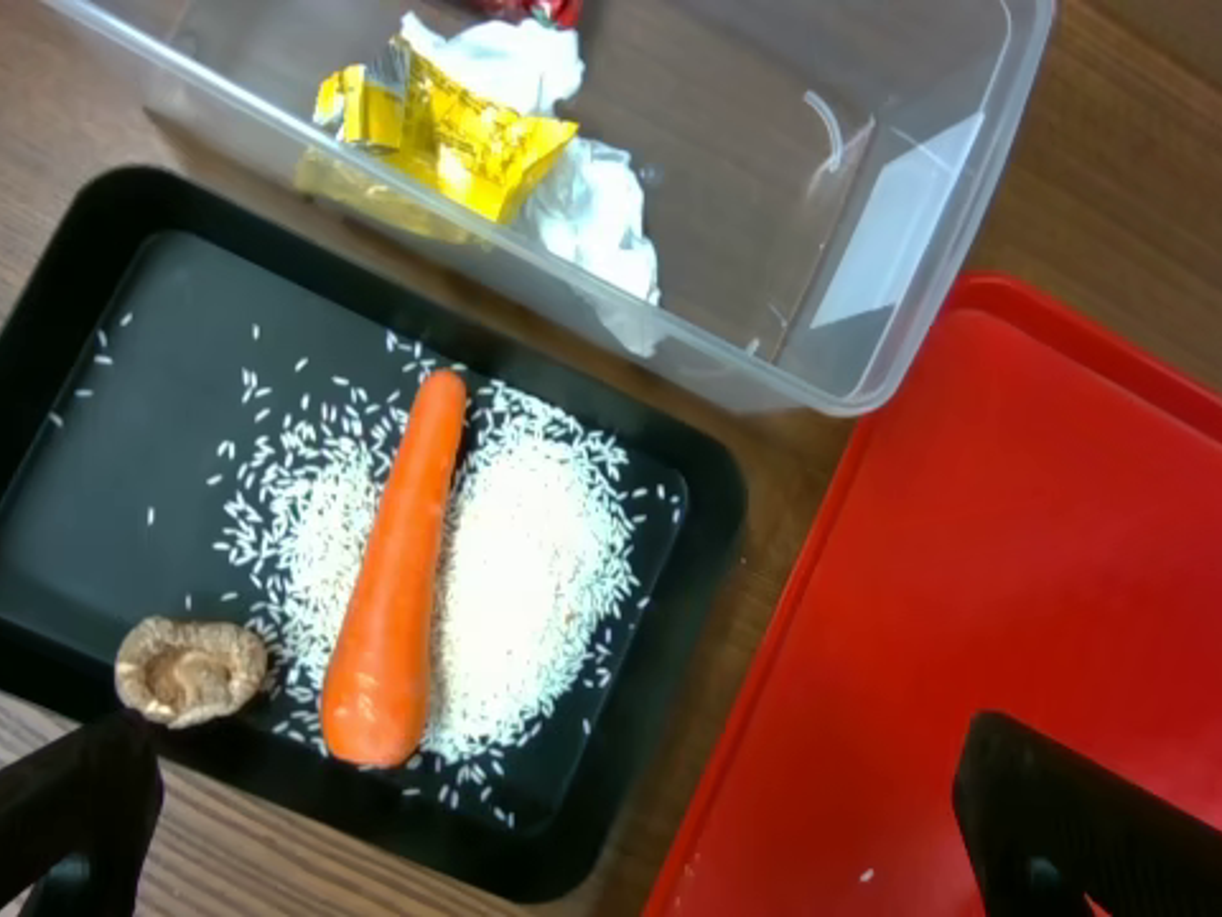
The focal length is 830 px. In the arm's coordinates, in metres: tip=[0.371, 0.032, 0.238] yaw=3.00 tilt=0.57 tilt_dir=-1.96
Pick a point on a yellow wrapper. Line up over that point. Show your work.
Yellow wrapper: at (449, 113)
Spot straight below the gripper: (465, 599)
Error right in the picture ≈ -0.013 m
Error up in the picture ≈ 0.176 m
Picture right, in the arm's axes = (cos(yaw), sin(yaw)) = (cos(3.00), sin(3.00)) = (-0.990, 0.141)
Picture up, in the arm's axes = (-sin(yaw), cos(yaw)) = (-0.141, -0.990)
Move = error right × picture right + error up × picture up = -0.013 × (-0.990, 0.141) + 0.176 × (-0.141, -0.990) = (-0.012, -0.176) m
Goal = tip + move = (0.371, 0.032) + (-0.012, -0.176) = (0.359, -0.144) m
Length of the move = √((-0.012)² + (-0.176)²) = 0.176 m
Lined up before the move (within 0.02 m)? 0.176 ≥ 0.02, so no
